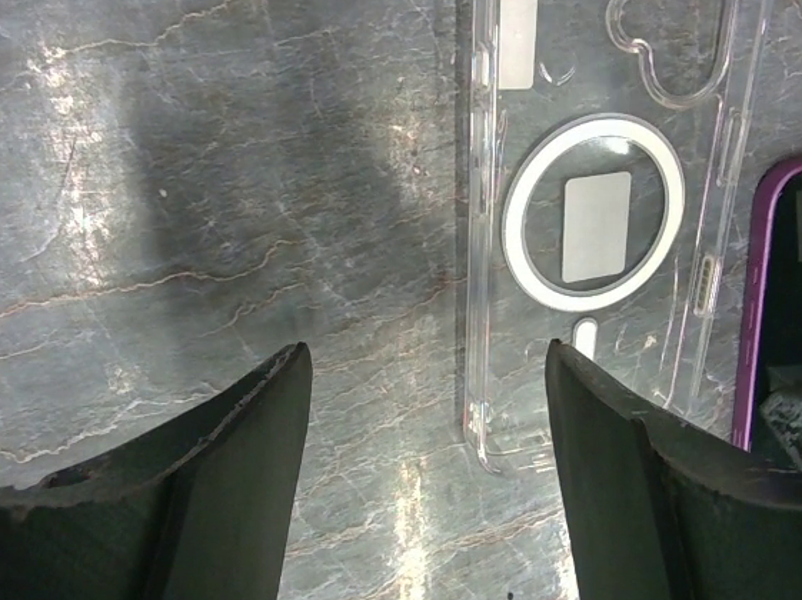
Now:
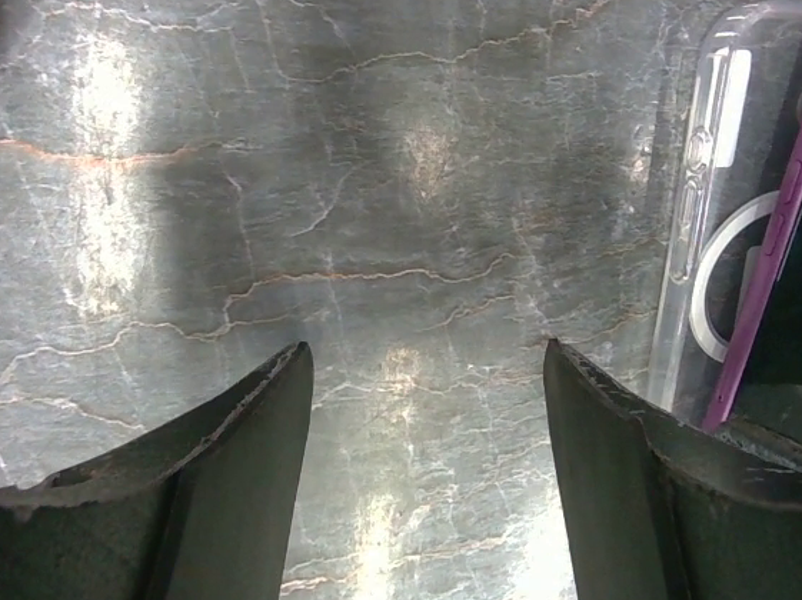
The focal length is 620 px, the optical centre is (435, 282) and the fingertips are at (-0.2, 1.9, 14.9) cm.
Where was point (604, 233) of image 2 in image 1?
[391, 201]
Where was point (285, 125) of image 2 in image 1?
out of view
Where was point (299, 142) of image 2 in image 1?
out of view
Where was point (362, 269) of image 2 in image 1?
[117, 282]
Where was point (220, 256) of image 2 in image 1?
out of view
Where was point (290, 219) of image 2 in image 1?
[16, 243]
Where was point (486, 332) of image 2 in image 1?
[282, 325]
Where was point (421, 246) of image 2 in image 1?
[177, 248]
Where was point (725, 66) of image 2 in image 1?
out of view
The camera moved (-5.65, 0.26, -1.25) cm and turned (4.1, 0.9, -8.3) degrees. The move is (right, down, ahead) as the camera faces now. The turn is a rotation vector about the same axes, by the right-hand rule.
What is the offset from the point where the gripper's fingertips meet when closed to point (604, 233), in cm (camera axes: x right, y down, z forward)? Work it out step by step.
Match in image 1: (391, 201)
Lens distortion: small
Without the rotation = (391, 201) rotated by (-4.1, -0.9, 8.3) degrees = (390, 239)
Shift in x = 390 - 604 = -214 px
Pixels from centre = 390 - 435 = -45 px
Depth = (focal length · move right - pixels from centre · move ahead) / shift = (620 · (-5.65) - (-45) · (-1.25)) / (-214) = (-3503 - 56.25) / (-214) = -3559.25 / (-214) = 16.6 cm
Right of the camera = (x - centre x) · depth / focal length = (604 - 435) · 16.6 / 620 = 4.5 cm
Down from the camera = (y - centre y) · depth / focal length = (233 - 282) · 16.6 / 620 = -1.3 cm
From the fingertips = (right, down, depth) - fingertips = (4.5, -1.3, 16.6) - (-0.2, 1.9, 14.9) = (4.7, -3.2, 1.7) cm
If I closed now, would that point be between the fingertips? no
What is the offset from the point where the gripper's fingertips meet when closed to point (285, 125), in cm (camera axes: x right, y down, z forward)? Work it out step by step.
Match in image 1: out of view, so can't triangulate
Depth by eye ≈ 13.5 cm
Right of the camera = (x - centre x) · depth / focal length = (285 - 435) · 13.5 / 620 = -3.3 cm
Down from the camera = (y - centre y) · depth / focal length = (125 - 282) · 13.5 / 620 = -3.4 cm
From the fingertips = (right, down, depth) - fingertips = (-3.3, -3.4, 13.5) - (-0.2, 1.9, 14.9) = (-3.1, -5.3, -1.4) cm
If I closed now, would that point be between the fingertips? no
